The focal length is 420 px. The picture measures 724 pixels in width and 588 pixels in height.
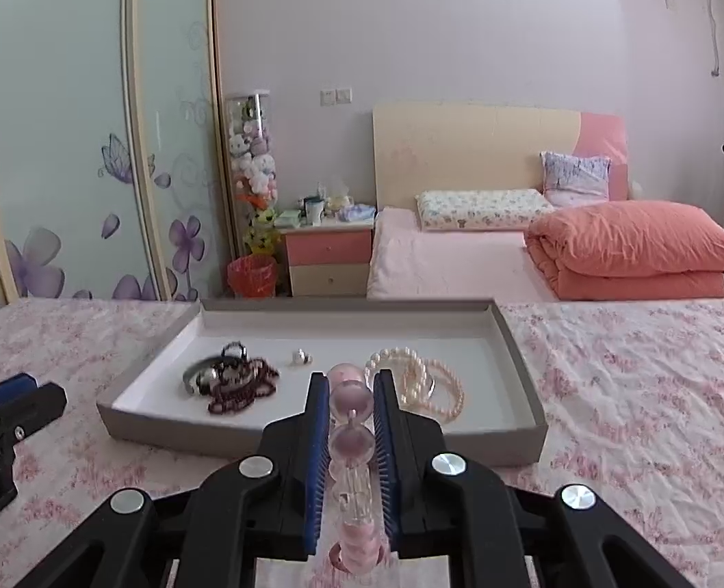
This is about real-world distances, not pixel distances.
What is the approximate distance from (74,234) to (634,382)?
4.846 ft

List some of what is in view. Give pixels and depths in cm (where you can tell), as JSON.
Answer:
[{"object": "pink bead bracelet", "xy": [351, 440]}, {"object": "tray", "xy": [189, 437], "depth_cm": 26.5}]

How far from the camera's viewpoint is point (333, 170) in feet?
7.509

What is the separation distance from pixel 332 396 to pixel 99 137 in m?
1.567

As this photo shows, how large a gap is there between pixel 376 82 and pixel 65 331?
2.075 meters

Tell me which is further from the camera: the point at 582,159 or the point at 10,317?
the point at 582,159

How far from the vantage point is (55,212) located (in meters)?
1.051

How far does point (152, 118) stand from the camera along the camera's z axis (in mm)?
1539

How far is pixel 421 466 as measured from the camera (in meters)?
0.081

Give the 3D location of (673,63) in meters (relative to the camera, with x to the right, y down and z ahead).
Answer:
(1.984, -1.423, 1.812)

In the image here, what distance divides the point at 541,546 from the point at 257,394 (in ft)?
0.989

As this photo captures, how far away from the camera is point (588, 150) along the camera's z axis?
6.650ft

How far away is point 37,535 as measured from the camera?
0.590 ft

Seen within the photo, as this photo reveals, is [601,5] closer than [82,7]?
No

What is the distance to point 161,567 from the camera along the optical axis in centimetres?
6.1

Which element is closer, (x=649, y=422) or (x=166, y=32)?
(x=649, y=422)

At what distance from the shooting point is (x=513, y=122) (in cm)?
203.7

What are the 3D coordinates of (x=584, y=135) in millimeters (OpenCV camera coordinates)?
(1253, -875, 2008)
